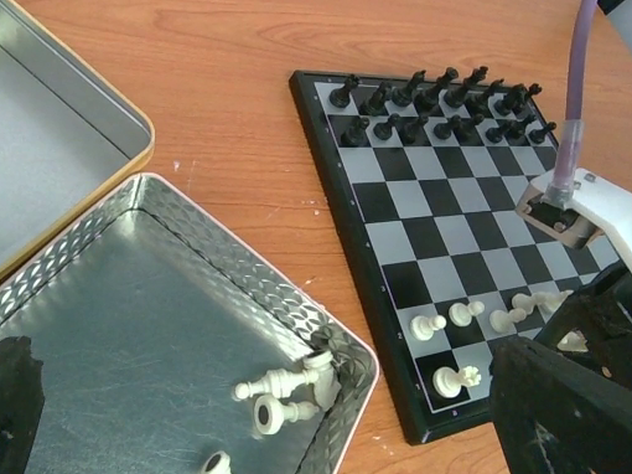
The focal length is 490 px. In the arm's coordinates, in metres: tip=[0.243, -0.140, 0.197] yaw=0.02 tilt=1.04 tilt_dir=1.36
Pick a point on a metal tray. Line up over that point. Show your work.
Metal tray: pixel (146, 308)
Going straight down, the gripper lands at: (135, 448)
Offset right in the picture ≈ -0.003 m
Offset up in the picture ≈ 0.071 m
Picture right, in the arm's axes = (cos(yaw), sin(yaw)) = (cos(0.02), sin(0.02)) = (1.000, 0.020)
Picture up, in the arm's axes = (-sin(yaw), cos(yaw)) = (-0.020, 1.000)
Move = offset right × picture right + offset up × picture up = -0.003 × (1.000, 0.020) + 0.071 × (-0.020, 1.000) = (-0.004, 0.071) m
New position = tip + move = (0.243, -0.140) + (-0.004, 0.071) = (0.239, -0.069) m
Length of the move = √((-0.004)² + 0.071²) = 0.071 m
Lined up before moving (within 0.02 m)? 0.071 ≥ 0.02, so no
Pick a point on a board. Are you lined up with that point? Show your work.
Board: pixel (433, 235)
Going straight down, the gripper lands at: (135, 448)
Offset right in the picture ≈ 0.198 m
Offset up in the picture ≈ 0.146 m
Picture right, in the arm's axes = (cos(yaw), sin(yaw)) = (cos(0.02), sin(0.02)) = (1.000, 0.020)
Picture up, in the arm's axes = (-sin(yaw), cos(yaw)) = (-0.020, 1.000)
Move = offset right × picture right + offset up × picture up = 0.198 × (1.000, 0.020) + 0.146 × (-0.020, 1.000) = (0.195, 0.150) m
New position = tip + move = (0.243, -0.140) + (0.195, 0.150) = (0.438, 0.010) m
Length of the move = √(0.195² + 0.150²) = 0.246 m
Lined up (within 0.02 m)? 0.246 ≥ 0.02, so no
